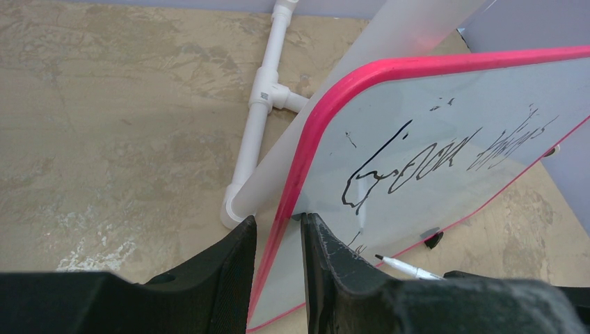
1. Could you figure out which of the surface at (332, 184) and the surface at (530, 232) is farther away?
1: the surface at (530, 232) 2: the surface at (332, 184)
1
2. Estimate the camera's range to the surface at (477, 144).
1: 17.1 inches 2: 7.9 inches 3: 37.2 inches
2
3. How far off is the surface at (523, 256) from whoever took this picture?
1: 21.2 inches 2: 32.1 inches
1
